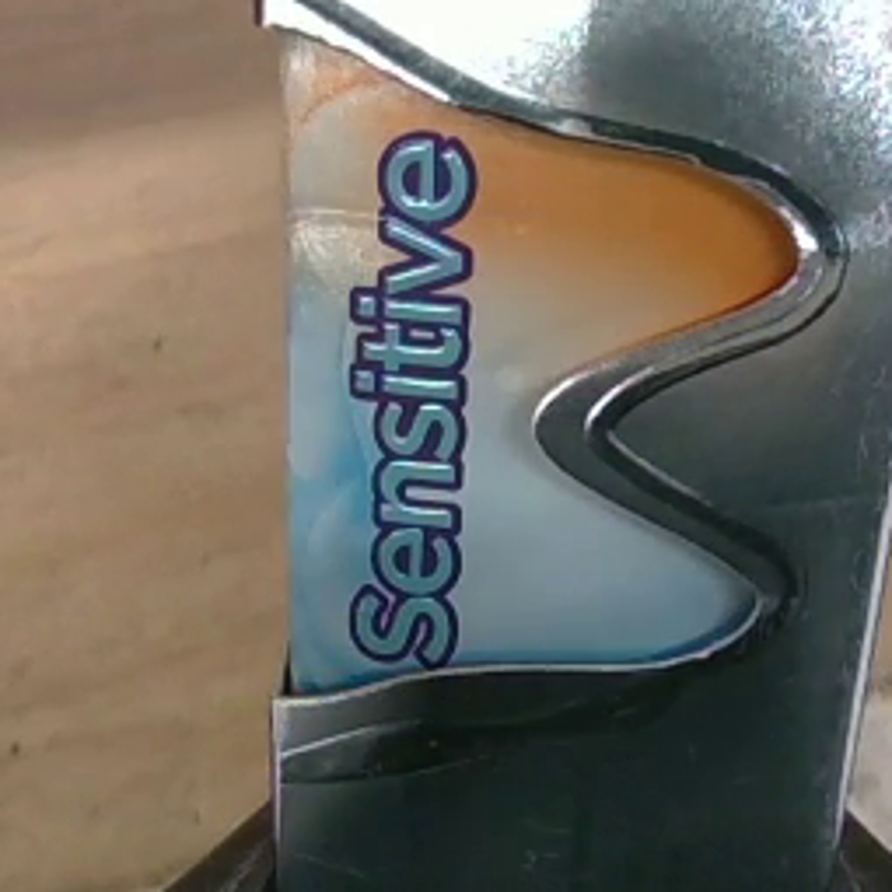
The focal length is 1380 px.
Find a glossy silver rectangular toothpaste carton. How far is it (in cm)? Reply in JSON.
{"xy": [627, 61], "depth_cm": 8.8}
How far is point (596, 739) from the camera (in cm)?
10.6
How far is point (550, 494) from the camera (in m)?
0.10
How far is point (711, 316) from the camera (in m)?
0.09
